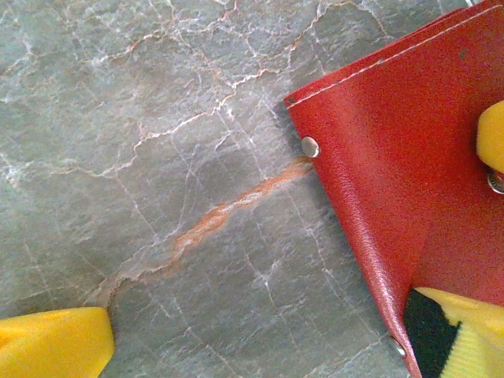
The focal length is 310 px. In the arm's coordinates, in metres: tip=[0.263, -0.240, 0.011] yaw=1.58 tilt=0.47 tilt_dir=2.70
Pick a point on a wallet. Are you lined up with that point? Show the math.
Wallet: at (390, 120)
Spot straight below the gripper: (248, 298)
Offset right in the image ≈ 0.040 m
Offset up in the image ≈ 0.055 m
Image right, in the arm's axes = (cos(yaw), sin(yaw)) = (cos(1.58), sin(1.58)) = (-0.009, 1.000)
Image up, in the arm's axes = (-sin(yaw), cos(yaw)) = (-1.000, -0.009)
Move = offset right × image right + offset up × image up = 0.040 × (-0.009, 1.000) + 0.055 × (-1.000, -0.009) = (-0.055, 0.040) m
New position = tip + move = (0.263, -0.240) + (-0.055, 0.040) = (0.208, -0.200) m
Distance to move = √((-0.055)² + 0.040²) = 0.068 m
Lined up (within 0.02 m)? 0.068 ≥ 0.02, so no
